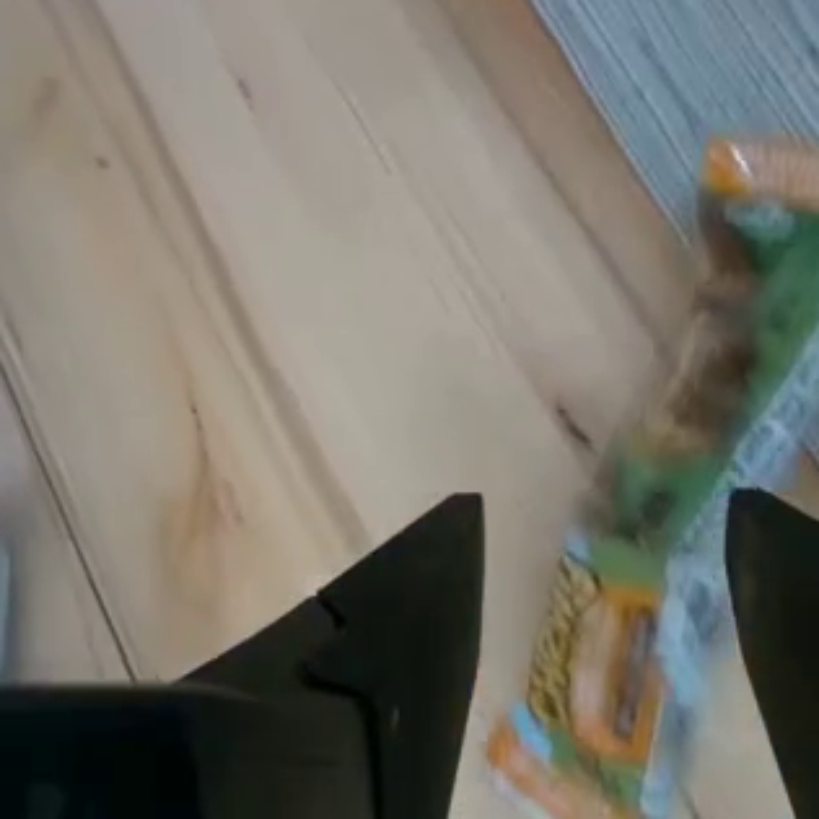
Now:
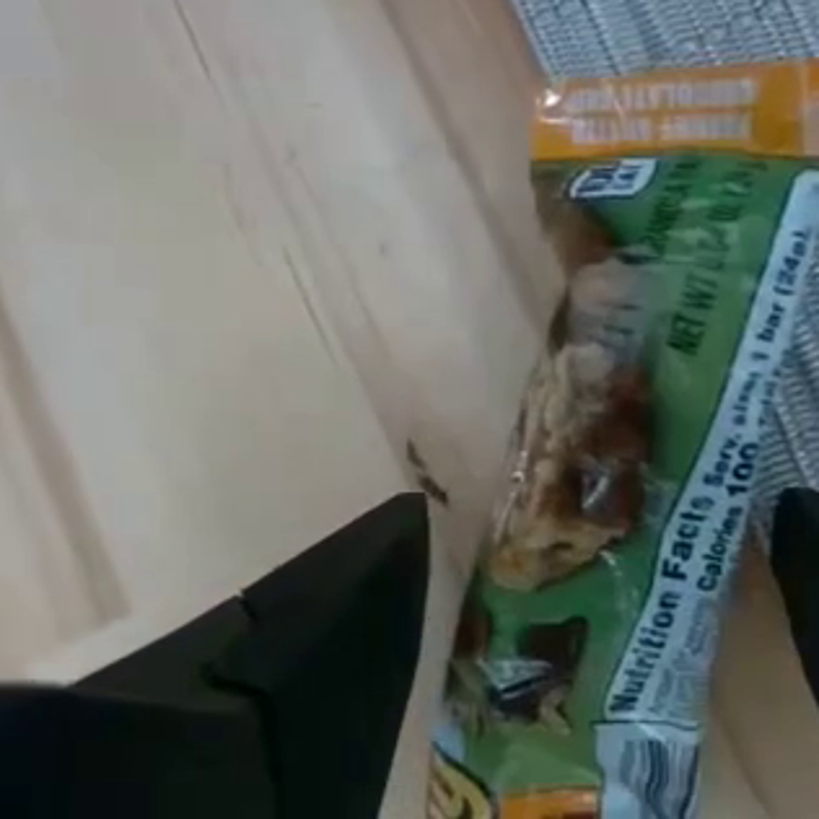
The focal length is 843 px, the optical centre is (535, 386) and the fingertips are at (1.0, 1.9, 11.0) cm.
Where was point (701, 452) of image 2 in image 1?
[774, 395]
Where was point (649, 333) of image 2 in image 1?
[756, 316]
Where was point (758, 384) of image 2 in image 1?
out of view
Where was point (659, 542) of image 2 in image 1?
[734, 448]
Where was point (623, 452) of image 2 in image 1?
[722, 394]
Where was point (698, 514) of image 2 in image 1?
[763, 437]
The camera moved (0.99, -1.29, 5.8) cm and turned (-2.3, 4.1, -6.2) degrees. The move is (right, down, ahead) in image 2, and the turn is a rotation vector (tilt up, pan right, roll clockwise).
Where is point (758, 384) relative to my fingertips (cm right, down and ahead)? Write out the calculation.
Same point in image 1: out of view, so can't triangulate
Estimated depth: about 9.3 cm
Right of the camera = (x - centre x) * depth / focal length = (758 - 535) * 9.3 / 843 = 2.5 cm
Down from the camera = (y - centre y) * depth / focal length = (384 - 386) * 9.3 / 843 = 0.0 cm
From the fingertips = (right, down, depth) - fingertips = (2.5, 0.0, 9.3) - (1.0, 1.9, 11.0) = (1.5, -1.9, -1.7) cm
If I closed now, would that point be between the fingertips? no
